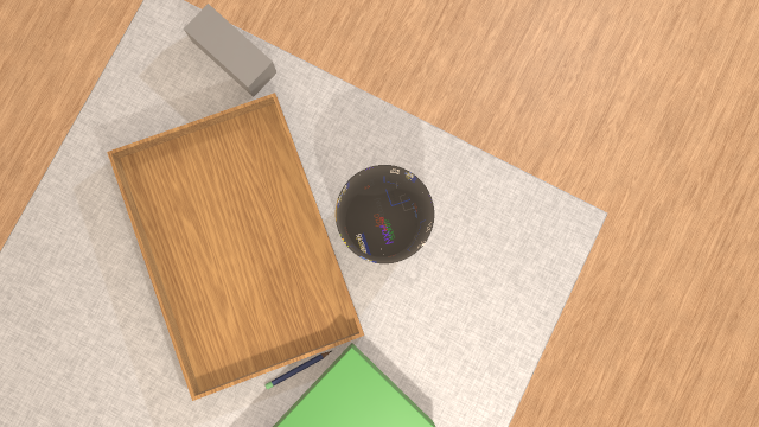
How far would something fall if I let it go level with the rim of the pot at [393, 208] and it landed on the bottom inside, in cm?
10 centimetres

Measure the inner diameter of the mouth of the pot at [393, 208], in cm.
12 centimetres

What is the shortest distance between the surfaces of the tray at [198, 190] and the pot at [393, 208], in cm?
2 centimetres

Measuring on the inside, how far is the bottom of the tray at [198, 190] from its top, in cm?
3 centimetres

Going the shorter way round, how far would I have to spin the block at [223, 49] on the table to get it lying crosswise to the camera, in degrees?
42°

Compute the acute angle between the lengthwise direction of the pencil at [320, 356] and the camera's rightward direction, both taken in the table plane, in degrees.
29°

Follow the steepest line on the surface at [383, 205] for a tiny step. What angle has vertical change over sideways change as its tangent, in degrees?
0°

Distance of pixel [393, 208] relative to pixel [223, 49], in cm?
31 centimetres

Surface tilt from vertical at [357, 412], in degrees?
90°

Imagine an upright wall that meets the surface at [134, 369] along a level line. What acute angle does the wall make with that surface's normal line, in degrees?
0°

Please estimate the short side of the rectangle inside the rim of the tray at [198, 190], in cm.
23 centimetres

